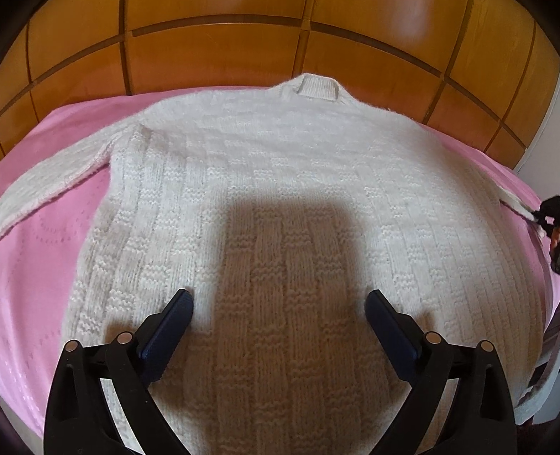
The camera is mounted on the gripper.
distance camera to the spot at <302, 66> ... 37 cm
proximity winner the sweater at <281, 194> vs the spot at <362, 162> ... The sweater at <281, 194>
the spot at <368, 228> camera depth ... 14 cm
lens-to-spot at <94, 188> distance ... 14 cm
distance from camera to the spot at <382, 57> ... 34 cm
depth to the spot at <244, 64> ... 36 cm
